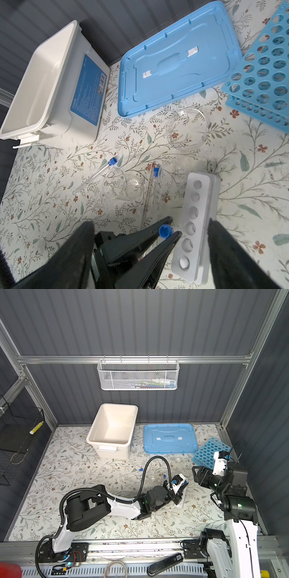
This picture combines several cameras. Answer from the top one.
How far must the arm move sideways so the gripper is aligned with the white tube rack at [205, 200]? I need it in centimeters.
8.6 cm to the right.
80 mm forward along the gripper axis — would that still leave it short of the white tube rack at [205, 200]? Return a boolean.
True
